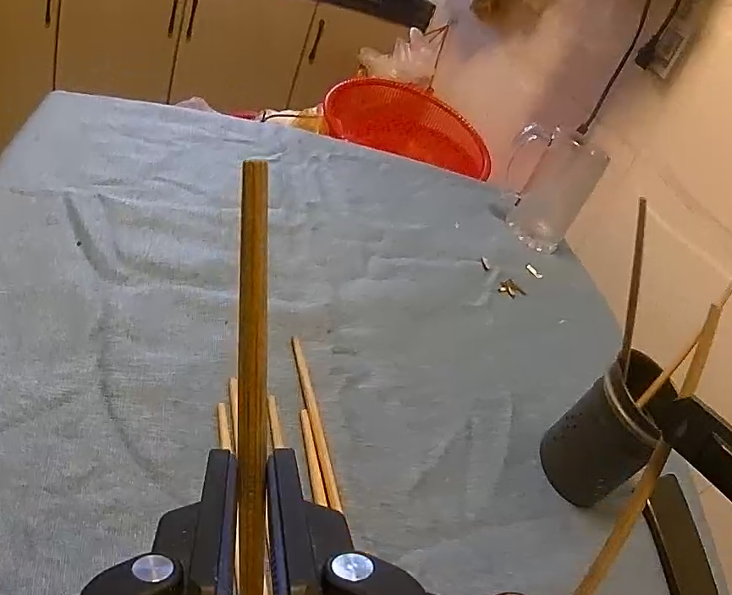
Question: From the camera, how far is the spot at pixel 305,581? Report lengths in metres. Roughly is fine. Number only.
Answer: 0.07

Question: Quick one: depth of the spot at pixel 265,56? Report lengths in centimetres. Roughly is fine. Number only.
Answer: 142

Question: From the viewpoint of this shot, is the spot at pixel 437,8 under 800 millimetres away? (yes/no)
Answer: no

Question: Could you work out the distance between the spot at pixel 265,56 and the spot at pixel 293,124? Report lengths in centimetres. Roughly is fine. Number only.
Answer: 65

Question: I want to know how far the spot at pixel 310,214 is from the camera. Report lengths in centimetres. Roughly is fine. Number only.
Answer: 50

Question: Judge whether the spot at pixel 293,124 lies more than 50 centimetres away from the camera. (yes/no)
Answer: yes

